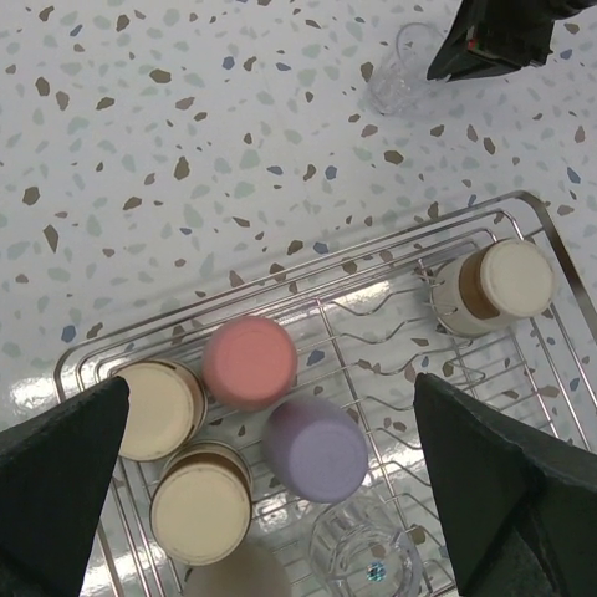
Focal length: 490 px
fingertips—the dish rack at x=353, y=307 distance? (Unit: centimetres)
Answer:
33.2 cm
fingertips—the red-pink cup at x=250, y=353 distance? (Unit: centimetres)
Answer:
16.9 cm
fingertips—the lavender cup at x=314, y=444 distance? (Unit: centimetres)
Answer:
17.7 cm
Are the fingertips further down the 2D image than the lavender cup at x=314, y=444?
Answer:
no
